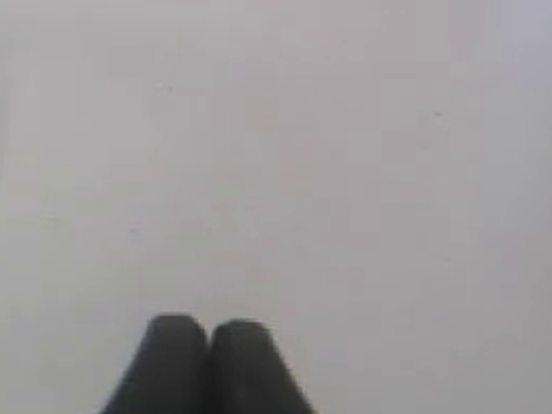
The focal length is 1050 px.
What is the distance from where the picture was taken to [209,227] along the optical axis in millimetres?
375

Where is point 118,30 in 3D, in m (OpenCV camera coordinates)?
(-0.072, -0.080, 0.472)

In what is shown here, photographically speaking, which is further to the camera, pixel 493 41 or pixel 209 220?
pixel 493 41

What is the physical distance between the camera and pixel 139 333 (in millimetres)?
338

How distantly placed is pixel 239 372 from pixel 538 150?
326 mm

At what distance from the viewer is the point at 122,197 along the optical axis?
38.7 cm

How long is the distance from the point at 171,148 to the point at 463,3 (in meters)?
0.17

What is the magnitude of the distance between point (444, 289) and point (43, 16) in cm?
23.6

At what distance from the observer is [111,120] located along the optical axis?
1.383 ft

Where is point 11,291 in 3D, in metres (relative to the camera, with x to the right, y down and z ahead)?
(-0.089, 0.028, 0.352)

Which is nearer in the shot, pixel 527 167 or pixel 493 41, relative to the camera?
pixel 527 167

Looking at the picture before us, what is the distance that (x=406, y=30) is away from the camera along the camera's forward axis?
0.47 metres

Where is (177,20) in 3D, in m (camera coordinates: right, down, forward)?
(-0.045, -0.086, 0.480)

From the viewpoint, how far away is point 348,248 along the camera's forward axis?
0.37 meters

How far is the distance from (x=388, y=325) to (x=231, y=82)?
14.5 centimetres

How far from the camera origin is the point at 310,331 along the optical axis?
0.34m

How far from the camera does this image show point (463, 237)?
1.226ft

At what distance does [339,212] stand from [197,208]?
5.2 centimetres

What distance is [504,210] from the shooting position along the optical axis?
385 mm

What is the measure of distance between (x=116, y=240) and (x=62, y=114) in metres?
0.08

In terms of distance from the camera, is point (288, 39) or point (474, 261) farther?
point (288, 39)
